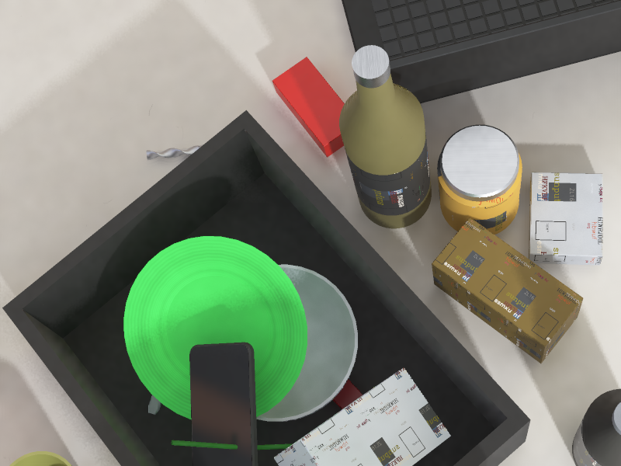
Question: How far into the scene is the jar seen at (x=480, y=178), counting from the camera? A rough figure will do.
Answer: 109 centimetres.

Question: How far into the scene is the plate seen at (x=213, y=311), counting from the camera? A rough figure will do.
Answer: 110 centimetres.

Question: How far into the scene is the spot at pixel (x=289, y=249), counting from the camera? A rough figure will do.
Answer: 122 centimetres.

Question: How far into the scene is the box seen at (x=506, y=290), counting from the camera? A rough figure will do.
Answer: 110 centimetres.

Question: How far into the scene is the spot at pixel (x=46, y=26), counting from the camera? A rough figure will do.
Answer: 135 centimetres.

Question: How far into the scene is the spot at pixel (x=226, y=386), counting from the camera? A rough figure will do.
Answer: 106 centimetres.

Question: What's the camera's distance to the spot at pixel (x=374, y=288)? A rough figure will do.
Answer: 116 centimetres.

Question: Give me the depth of the spot at pixel (x=399, y=372). A rough figure will do.
Answer: 106 centimetres.

